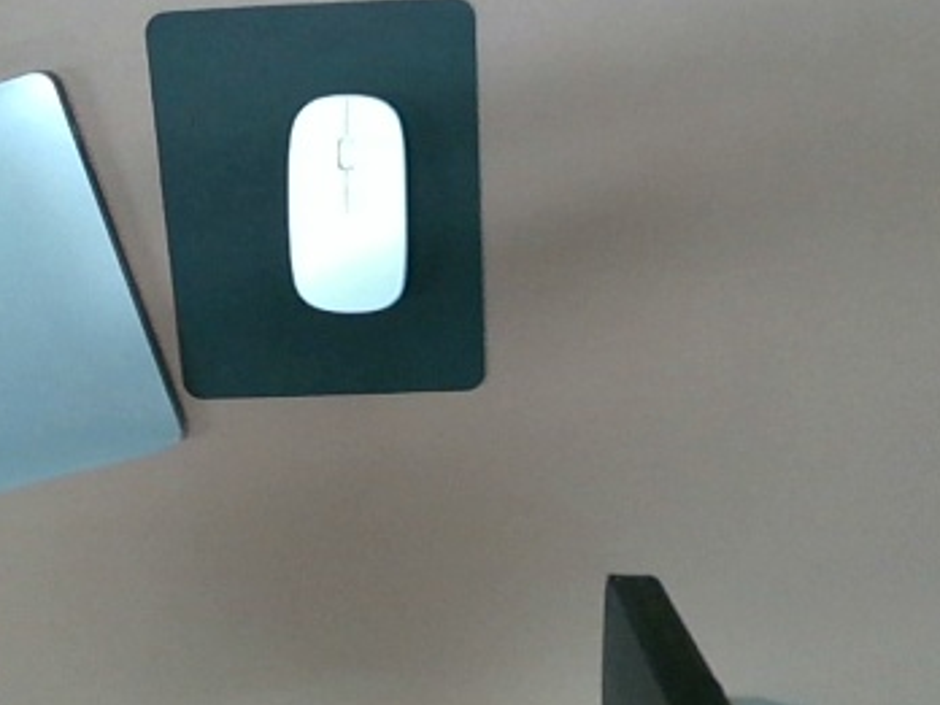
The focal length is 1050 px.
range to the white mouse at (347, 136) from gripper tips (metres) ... 0.347
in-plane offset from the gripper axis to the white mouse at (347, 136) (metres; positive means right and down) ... [0.001, -0.064]
